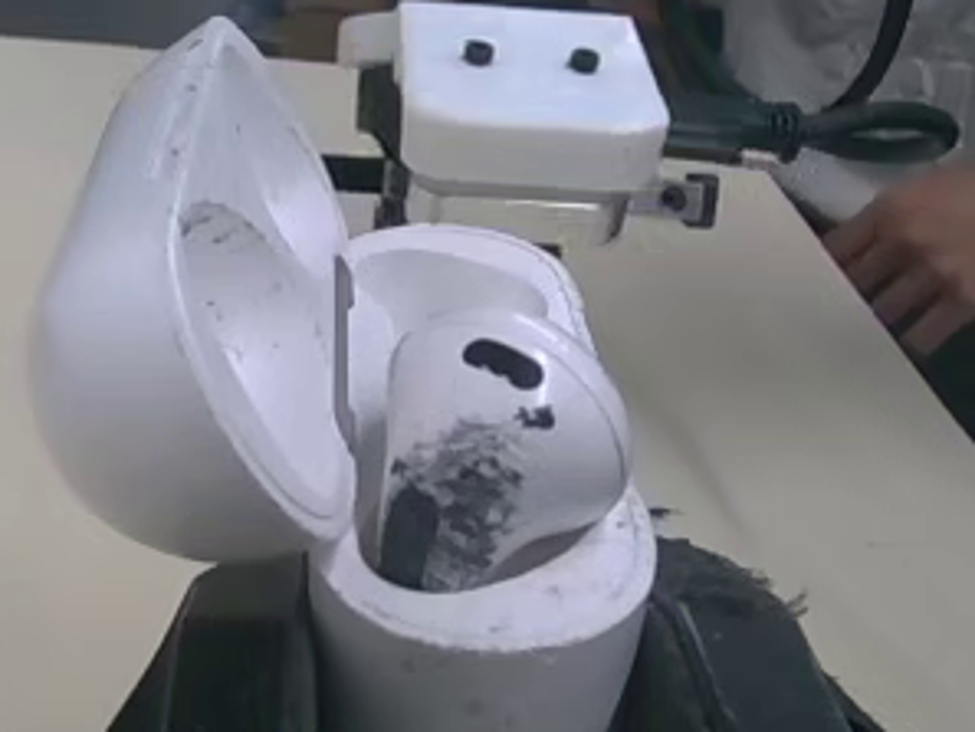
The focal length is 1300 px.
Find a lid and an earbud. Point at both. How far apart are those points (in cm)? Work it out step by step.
Lid: pixel (192, 313), depth: about 6.9 cm
Earbud: pixel (503, 415), depth: about 7.3 cm
Difference across the image: about 1.8 cm
Depth difference = 7.3 - 6.9 = 0.4 cm
Total distance = sqrt(difference across the image^2 + depth difference^2) = sqrt(1.8^2 + 0.4^2) = 1.8 cm
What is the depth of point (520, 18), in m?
0.26
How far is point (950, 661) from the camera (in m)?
0.30
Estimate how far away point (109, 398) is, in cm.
6.9
